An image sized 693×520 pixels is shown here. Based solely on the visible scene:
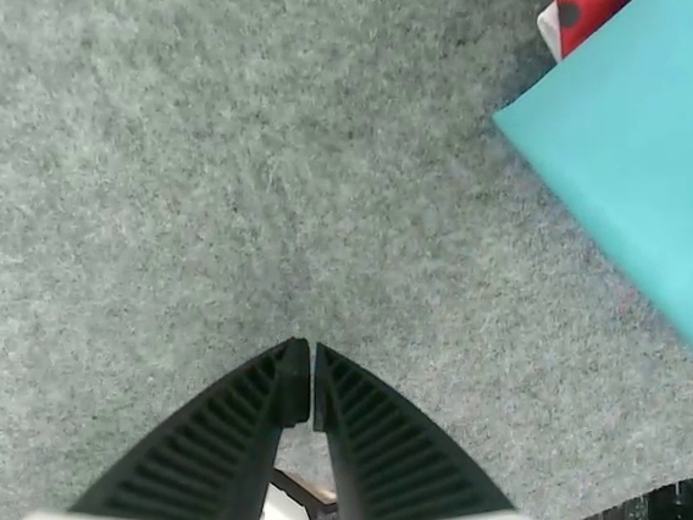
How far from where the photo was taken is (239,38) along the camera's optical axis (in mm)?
211

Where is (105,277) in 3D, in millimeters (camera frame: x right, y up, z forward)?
(-102, -8, 234)

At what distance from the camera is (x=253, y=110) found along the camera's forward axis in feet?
0.72

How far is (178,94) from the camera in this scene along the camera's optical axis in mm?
215

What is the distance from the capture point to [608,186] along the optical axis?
0.20 metres

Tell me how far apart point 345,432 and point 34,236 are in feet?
0.60

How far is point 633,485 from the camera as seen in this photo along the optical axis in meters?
0.28

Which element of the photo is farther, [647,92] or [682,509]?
[682,509]

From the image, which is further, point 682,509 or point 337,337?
point 682,509

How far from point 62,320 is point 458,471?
0.672 feet

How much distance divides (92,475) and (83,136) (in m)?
0.16

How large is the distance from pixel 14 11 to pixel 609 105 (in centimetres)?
21.7

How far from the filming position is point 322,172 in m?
0.23

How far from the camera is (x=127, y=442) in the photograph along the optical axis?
255 millimetres

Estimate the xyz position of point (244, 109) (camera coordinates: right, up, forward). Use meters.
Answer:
(-0.040, 0.059, 0.218)

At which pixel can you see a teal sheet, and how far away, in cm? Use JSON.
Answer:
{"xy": [642, 156], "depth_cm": 19.2}

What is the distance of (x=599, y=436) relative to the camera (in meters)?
0.27
